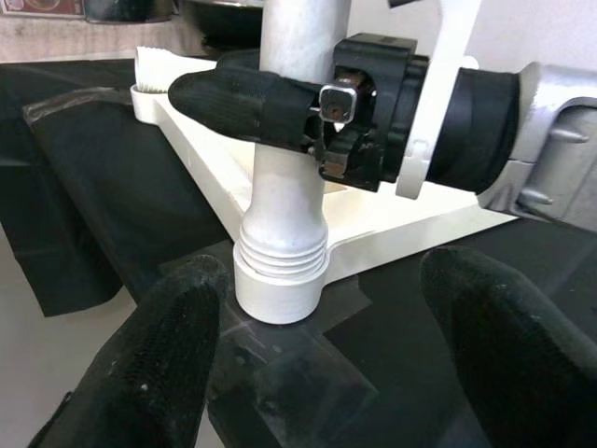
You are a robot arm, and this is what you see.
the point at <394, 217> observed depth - 0.262 m
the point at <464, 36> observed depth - 0.112 m
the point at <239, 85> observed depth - 0.141 m
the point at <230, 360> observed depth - 0.197 m
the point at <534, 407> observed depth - 0.063 m
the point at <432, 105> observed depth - 0.119 m
